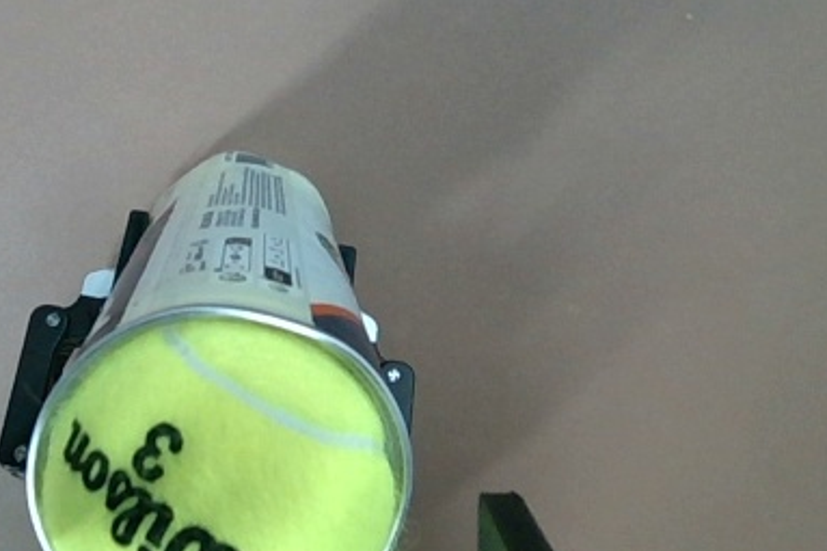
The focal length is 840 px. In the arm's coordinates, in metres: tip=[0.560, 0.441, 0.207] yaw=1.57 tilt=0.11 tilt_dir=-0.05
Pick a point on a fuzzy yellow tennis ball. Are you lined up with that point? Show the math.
Fuzzy yellow tennis ball: at (221, 495)
Where the gripper would land: (235, 510)
Error right in the image ~ -0.001 m
Error up in the image ~ 0.010 m
Image right, in the arm's axes = (cos(yaw), sin(yaw)) = (cos(1.57), sin(1.57)) = (0.001, 1.000)
Image up, in the arm's axes = (-sin(yaw), cos(yaw)) = (-1.000, 0.001)
Move = error right * image right + error up * image up = -0.001 * (0.001, 1.000) + 0.010 * (-1.000, 0.001) = (-0.010, -0.001) m
Goal = tip + move = (0.560, 0.441) + (-0.010, -0.001) = (0.550, 0.440) m
Length of the move = sqrt((-0.010)**2 + (-0.001)**2) = 0.010 m
Lined up (within 0.02 m)? 0.010 < 0.02, so yes
